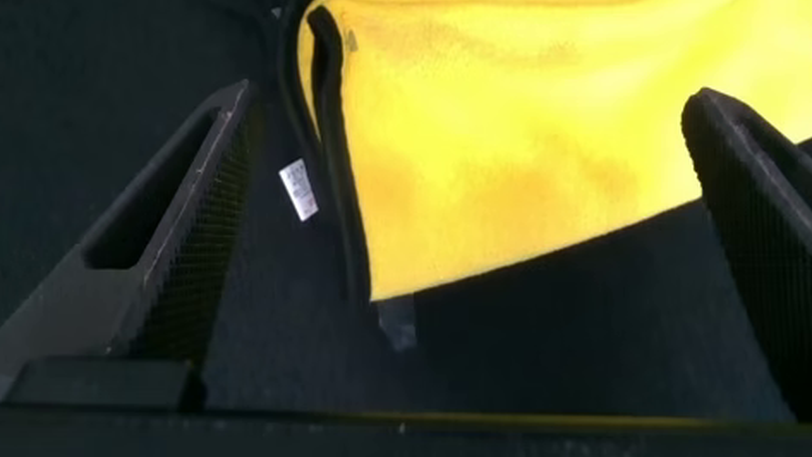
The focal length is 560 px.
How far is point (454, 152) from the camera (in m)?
0.23
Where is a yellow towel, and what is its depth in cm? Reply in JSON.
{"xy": [553, 100], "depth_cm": 23.8}
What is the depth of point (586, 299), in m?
0.26
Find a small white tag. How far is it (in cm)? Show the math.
Pixel: (299, 189)
Edges: (289, 164), (312, 216)
Span in the image = sqrt((312 - 289)^2 + (216 - 164)^2) = 57 px
Physical span: about 2.5 cm
Distance = focal length * physical span / span in the image = 560 * 2.5 / 57 = 24.6 cm
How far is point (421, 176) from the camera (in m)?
0.23
